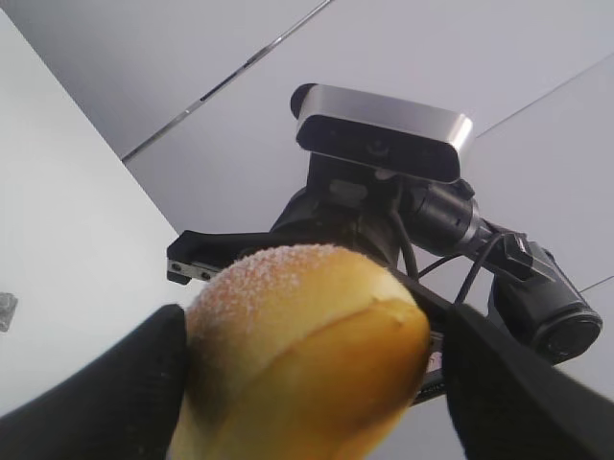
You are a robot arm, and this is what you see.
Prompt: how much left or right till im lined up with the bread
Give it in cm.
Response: left 0.2

